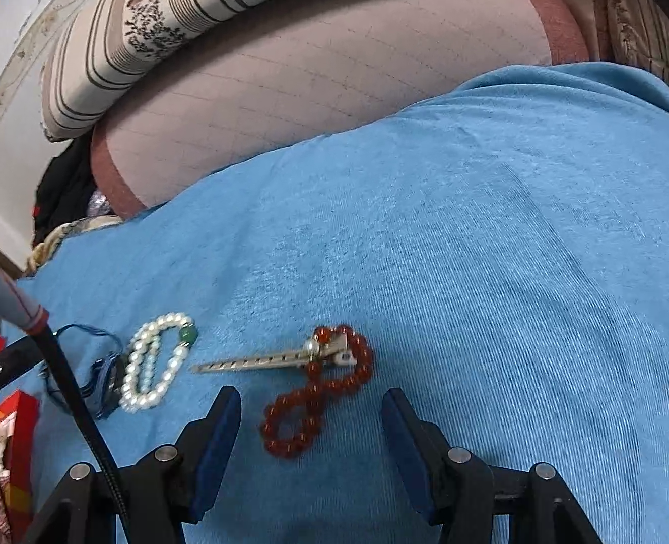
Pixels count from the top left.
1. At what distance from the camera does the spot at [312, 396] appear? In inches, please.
4.9
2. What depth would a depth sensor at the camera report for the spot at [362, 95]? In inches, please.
12.6
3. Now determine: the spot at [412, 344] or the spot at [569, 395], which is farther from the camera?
spot at [412, 344]
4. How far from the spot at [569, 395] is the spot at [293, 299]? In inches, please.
5.5
